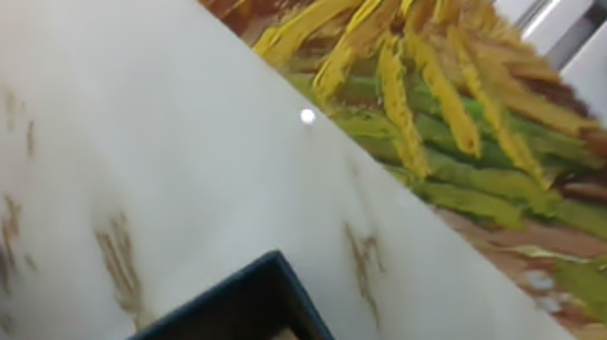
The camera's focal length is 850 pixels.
Operator: Let me know the depth of point [19, 299]. Tell me briefly.
Robot: 12.7in, roughly.
Operator: Find the real distance, not the image one, between point [19, 299] and point [256, 189]. Tell me briefly.
Robot: 4.0in
Operator: Depth to point [67, 271], please. Tell me briefly.
Robot: 12.8in, roughly.
Operator: depth of point [307, 250]
Tell me briefly.
Robot: Around 13.2in.
Operator: Could you estimate how far point [522, 150] is from the camera? Tell me briefly.
Robot: 13.8in, roughly.
Operator: what depth is point [10, 246] at
Tell me briefly.
Robot: 12.8in from the camera.
Operator: In this picture, how far from the camera is point [256, 189]? Tell me briefly.
Robot: 13.3in.
